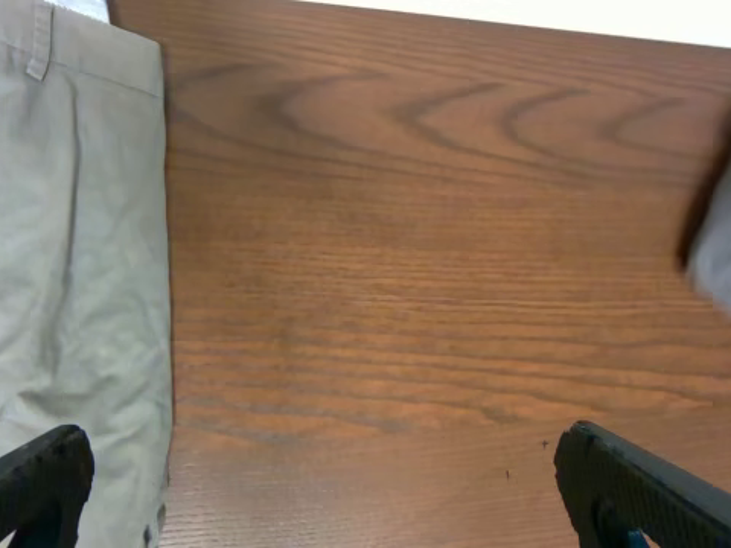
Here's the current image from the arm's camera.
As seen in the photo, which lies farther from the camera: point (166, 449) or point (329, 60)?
point (329, 60)
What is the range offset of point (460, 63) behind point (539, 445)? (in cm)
6.2
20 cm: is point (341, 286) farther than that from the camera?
yes
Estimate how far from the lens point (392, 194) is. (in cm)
39.6
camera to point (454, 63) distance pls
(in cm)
44.2
